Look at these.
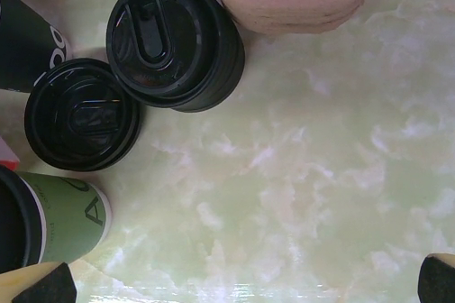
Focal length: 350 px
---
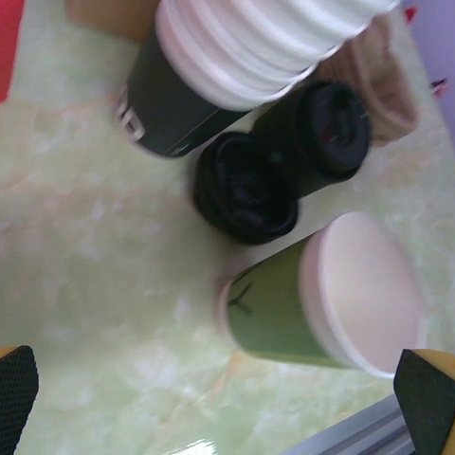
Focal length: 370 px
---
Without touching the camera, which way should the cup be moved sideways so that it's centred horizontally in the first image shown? right
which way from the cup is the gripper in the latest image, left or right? left
